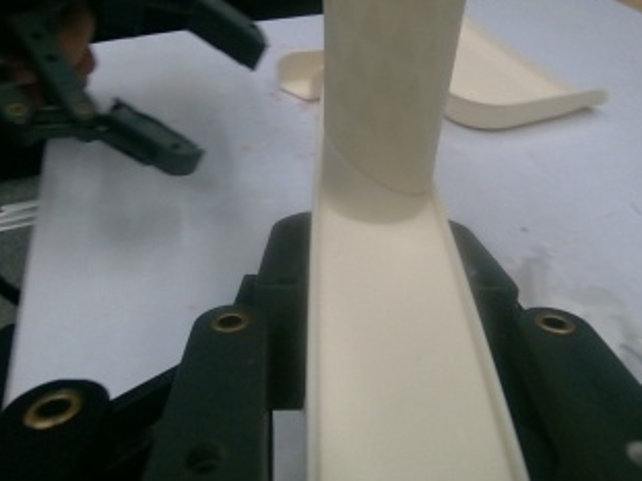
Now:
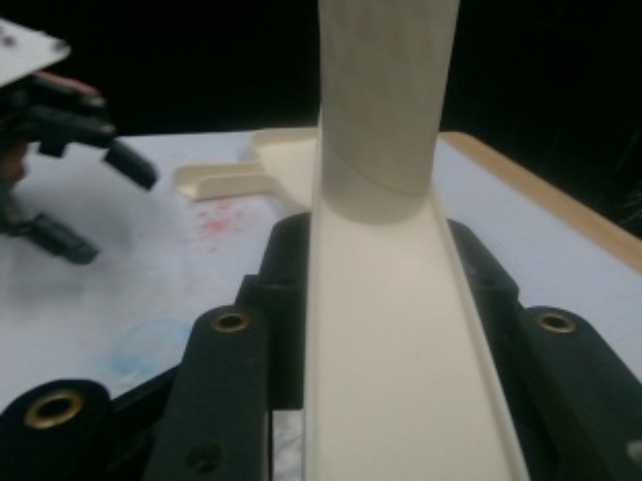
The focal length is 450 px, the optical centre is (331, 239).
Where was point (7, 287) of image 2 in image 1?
[90, 221]
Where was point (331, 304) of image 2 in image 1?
moved
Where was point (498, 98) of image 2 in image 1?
out of view
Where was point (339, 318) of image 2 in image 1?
moved
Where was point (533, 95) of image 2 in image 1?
out of view
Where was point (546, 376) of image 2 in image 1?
on the gripper
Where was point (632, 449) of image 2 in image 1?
on the gripper
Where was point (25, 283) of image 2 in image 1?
[111, 215]
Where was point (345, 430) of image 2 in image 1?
moved
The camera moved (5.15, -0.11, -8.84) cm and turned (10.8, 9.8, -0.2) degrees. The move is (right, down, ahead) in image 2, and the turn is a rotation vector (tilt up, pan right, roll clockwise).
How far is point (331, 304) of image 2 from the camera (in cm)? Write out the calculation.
Match in image 1: it moved, so can't triangulate
Depth by eye ≈ 7.8 cm
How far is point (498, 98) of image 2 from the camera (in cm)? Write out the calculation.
Match in image 1: out of view, so can't triangulate
Depth by eye ≈ 142.0 cm
